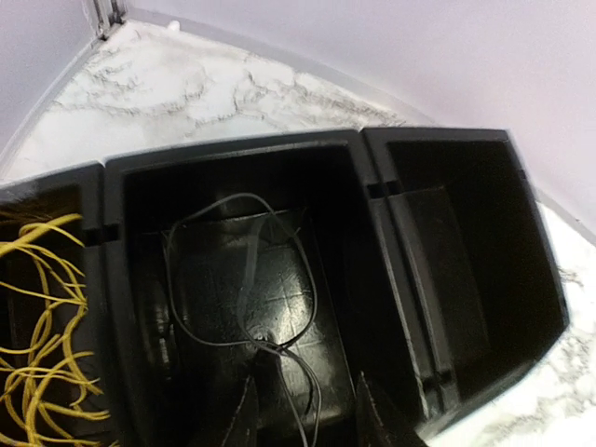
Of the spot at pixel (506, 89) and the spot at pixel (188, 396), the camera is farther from the spot at pixel (506, 89).
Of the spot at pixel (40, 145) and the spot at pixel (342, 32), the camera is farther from the spot at pixel (342, 32).
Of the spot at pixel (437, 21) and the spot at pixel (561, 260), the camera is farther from the spot at pixel (561, 260).
